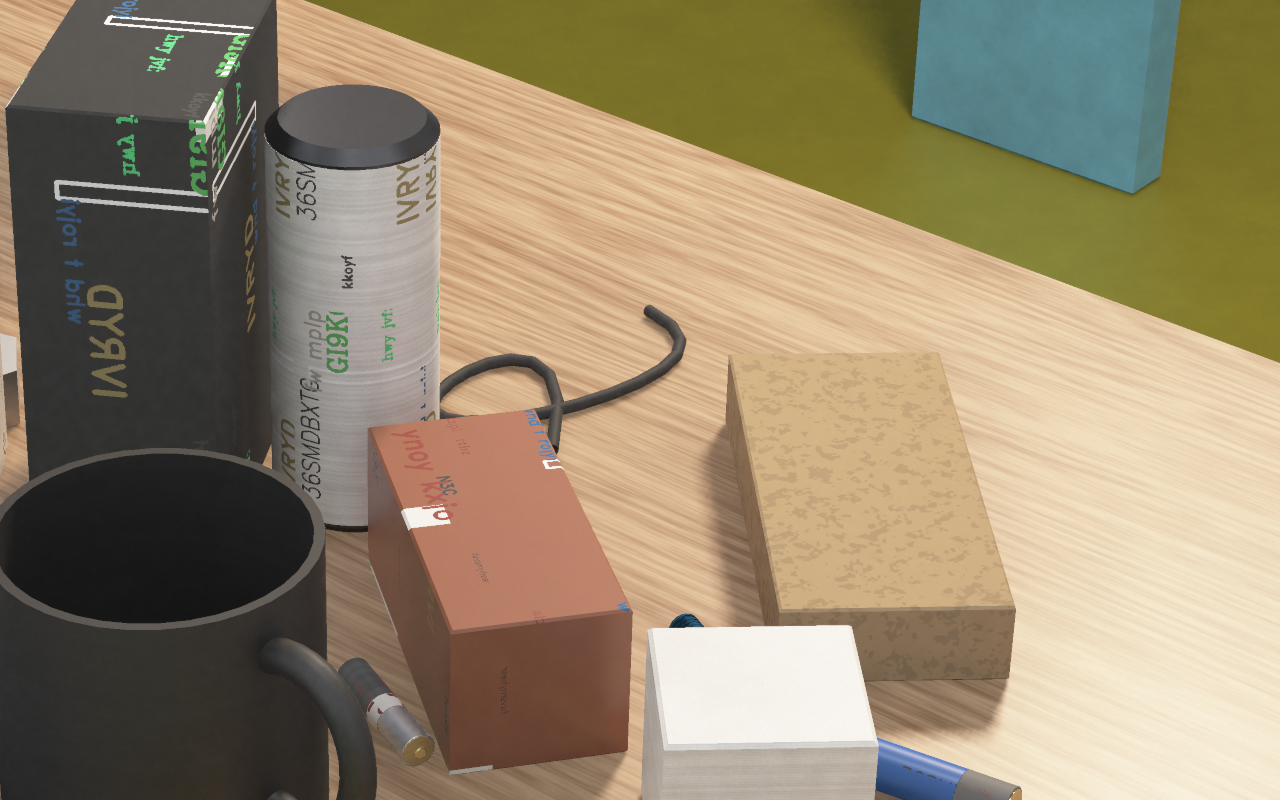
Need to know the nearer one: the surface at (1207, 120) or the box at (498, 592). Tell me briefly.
The box at (498, 592) is nearer.
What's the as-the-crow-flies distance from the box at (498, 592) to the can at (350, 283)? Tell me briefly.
~12.1 cm
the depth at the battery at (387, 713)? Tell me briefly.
Depth: 101.0 cm.
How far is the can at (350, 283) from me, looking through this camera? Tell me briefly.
106.2 cm or so.
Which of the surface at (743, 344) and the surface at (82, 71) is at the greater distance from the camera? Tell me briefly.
The surface at (743, 344) is deeper.
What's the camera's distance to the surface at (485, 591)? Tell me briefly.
About 99.5 cm from the camera.
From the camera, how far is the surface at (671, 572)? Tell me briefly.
Depth: 109.7 cm.
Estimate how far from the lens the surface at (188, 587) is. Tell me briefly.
I'd estimate 100.2 cm.
